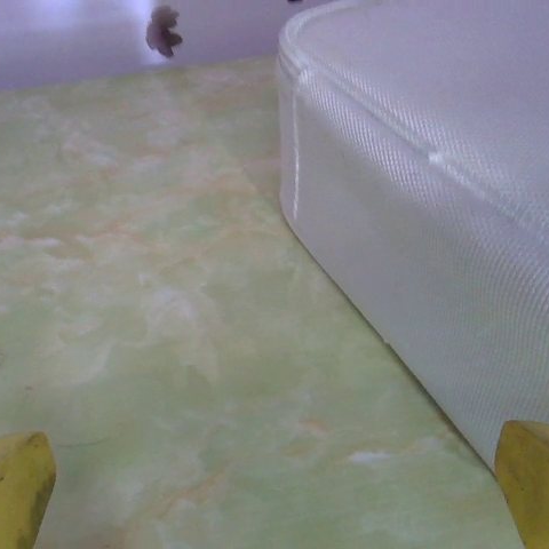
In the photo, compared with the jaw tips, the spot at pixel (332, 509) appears lower.
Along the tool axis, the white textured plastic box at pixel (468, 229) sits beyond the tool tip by 4.4 cm.
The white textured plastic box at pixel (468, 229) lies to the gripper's right.
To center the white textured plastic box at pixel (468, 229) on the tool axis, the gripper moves 5.3 cm to the right and 3.3 cm up.
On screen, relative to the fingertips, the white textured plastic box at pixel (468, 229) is higher.
